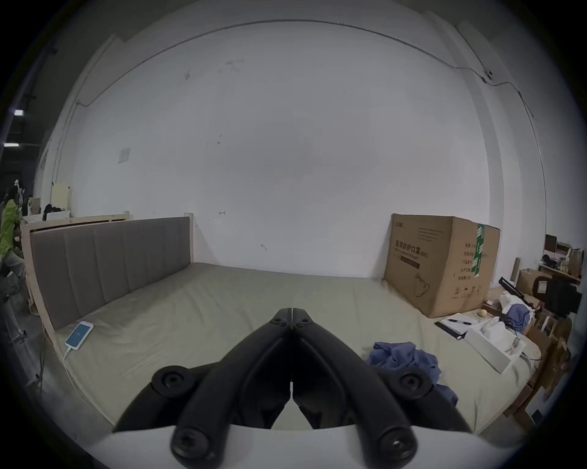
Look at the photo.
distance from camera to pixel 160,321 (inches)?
Pixel 160,321 sits about 18.5 in away.
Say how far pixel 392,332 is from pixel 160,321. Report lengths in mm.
Just about 897 mm.
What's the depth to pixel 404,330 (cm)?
About 54.8 cm.
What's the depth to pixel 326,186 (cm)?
Looks like 115.7 cm.
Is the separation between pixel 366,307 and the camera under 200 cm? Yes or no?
yes
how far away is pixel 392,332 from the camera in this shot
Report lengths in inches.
Somewhere near 21.6 in.
